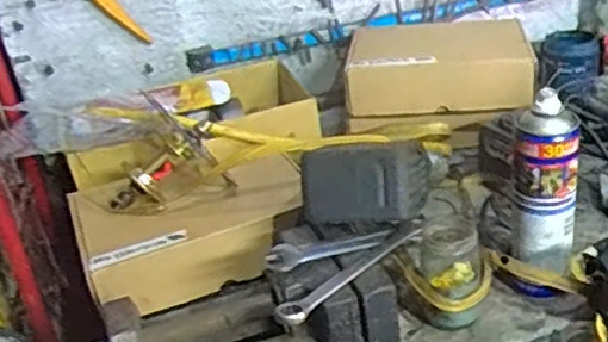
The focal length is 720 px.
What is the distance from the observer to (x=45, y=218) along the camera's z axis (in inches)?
47.90

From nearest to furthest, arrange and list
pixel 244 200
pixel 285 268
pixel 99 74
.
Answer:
pixel 285 268 → pixel 244 200 → pixel 99 74

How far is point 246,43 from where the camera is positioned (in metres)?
1.179

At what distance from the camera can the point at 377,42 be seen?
1223 mm

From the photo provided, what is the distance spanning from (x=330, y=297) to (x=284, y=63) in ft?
2.118

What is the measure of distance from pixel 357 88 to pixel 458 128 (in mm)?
158

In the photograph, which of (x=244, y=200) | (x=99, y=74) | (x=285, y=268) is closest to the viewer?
(x=285, y=268)

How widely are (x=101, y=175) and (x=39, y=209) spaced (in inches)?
11.41

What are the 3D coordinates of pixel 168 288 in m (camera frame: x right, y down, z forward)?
(-0.145, 0.130, 0.823)

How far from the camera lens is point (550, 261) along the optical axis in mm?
724

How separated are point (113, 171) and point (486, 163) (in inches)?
18.99

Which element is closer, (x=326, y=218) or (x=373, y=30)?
(x=326, y=218)

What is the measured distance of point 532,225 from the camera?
71.1cm

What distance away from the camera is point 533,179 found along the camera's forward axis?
27.17 inches

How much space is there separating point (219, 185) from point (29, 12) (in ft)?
1.307

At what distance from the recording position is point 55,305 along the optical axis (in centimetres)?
123.5

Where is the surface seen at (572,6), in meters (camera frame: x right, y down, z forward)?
(0.522, -0.323, 1.365)

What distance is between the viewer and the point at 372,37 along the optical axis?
1.222m

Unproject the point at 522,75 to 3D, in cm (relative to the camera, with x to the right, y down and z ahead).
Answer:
(30.7, -13.5, 99.4)

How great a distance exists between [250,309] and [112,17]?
0.598m

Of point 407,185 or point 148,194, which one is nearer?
point 407,185

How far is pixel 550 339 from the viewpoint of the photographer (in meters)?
0.695

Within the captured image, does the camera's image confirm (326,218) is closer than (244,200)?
Yes
